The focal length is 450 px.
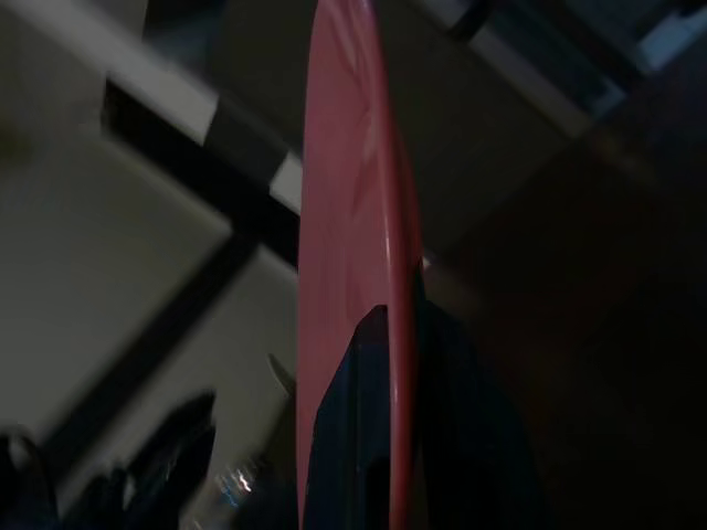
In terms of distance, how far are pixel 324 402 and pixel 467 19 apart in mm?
1010

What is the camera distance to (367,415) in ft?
0.23

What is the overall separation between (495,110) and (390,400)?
92.2 cm

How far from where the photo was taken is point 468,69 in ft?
2.87

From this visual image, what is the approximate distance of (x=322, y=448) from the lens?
71 mm

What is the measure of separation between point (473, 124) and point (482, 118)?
0.067 ft

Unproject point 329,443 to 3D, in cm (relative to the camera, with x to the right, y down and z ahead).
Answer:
(-0.4, 2.9, 7.0)

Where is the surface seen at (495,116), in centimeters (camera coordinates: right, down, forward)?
(28.4, -28.6, 89.4)

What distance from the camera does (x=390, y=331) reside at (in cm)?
7.3

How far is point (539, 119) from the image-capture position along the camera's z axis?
0.87 meters

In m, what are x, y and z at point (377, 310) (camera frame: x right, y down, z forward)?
(0.005, 0.010, 0.089)

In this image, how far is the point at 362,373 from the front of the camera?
0.08 m

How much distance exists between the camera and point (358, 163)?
0.13m

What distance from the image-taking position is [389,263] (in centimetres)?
7.4

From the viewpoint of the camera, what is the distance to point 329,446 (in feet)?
0.23
